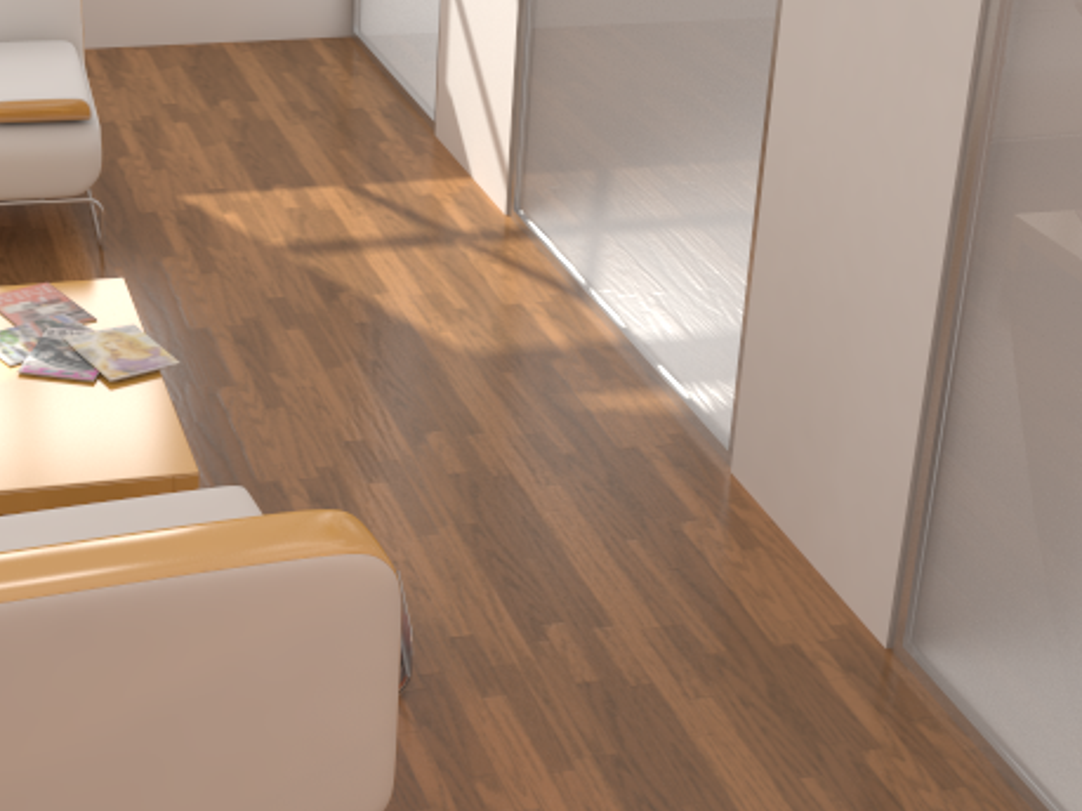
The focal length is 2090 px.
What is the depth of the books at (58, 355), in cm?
456.5
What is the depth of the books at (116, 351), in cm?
457.0
